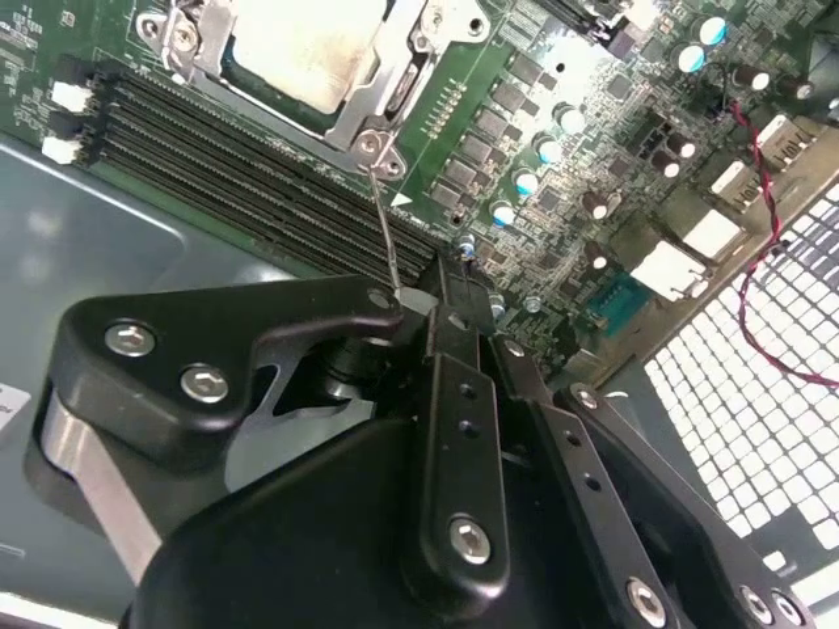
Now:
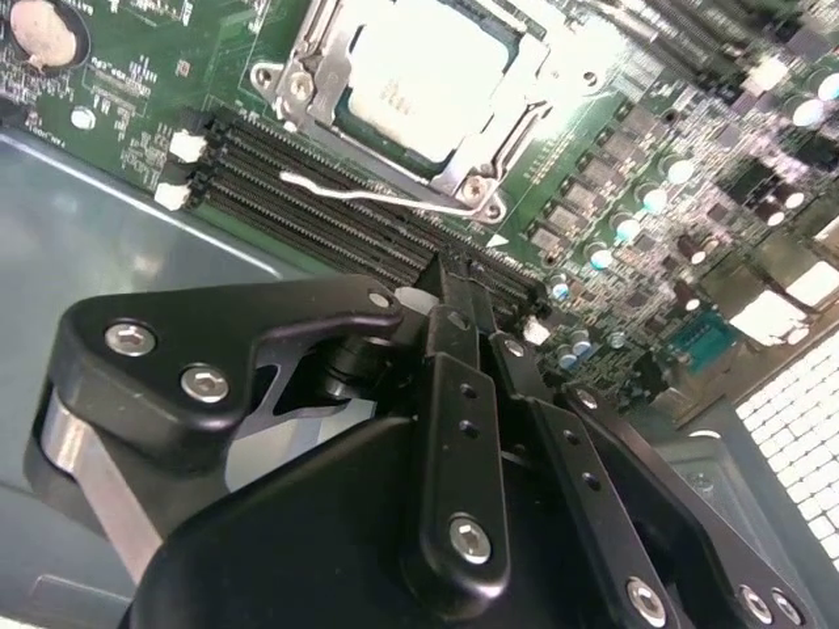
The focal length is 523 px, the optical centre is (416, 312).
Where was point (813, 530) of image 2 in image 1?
[700, 474]
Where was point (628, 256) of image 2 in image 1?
[534, 214]
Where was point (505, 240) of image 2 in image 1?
[408, 199]
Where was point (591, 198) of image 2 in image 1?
[487, 151]
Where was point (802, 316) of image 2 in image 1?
[703, 269]
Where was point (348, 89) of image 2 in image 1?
[231, 38]
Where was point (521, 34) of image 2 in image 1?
out of view
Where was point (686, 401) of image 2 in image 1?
[601, 364]
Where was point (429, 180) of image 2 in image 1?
[322, 134]
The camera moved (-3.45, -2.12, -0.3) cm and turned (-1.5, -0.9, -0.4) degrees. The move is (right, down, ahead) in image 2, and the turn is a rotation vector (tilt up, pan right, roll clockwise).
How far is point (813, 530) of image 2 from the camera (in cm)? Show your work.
Match in image 1: (700, 474)
Lens distortion: small
With the camera's turn undone = (700, 474) rotated by (1.5, 0.9, 0.4) degrees = (707, 462)
Parallax in x = 707 - 813 = -106 px
Pixels from centre = 707 - 416 = 291 px
Depth = (focal length × move right - pixels from centre × move ahead) / parallax = (523 × (-3.45) - 291 × (-0.3)) / (-106) = (-1804.35 - (-87.3)) / (-106) = -1717.05 / (-106) = 16.2 cm
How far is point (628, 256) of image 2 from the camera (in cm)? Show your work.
Match in image 1: (534, 214)
Lens distortion: small
With the camera's turn undone = (534, 214) rotated by (1.5, 0.9, 0.4) degrees = (544, 200)
Parallax in x = 544 - 628 = -84 px
Pixels from centre = 544 - 416 = 128 px
Depth = (focal length × move right - pixels from centre × move ahead) / parallax = (523 × (-3.45) - 128 × (-0.3)) / (-84) = (-1804.35 - (-38.4)) / (-84) = -1765.95 / (-84) = 21.0 cm
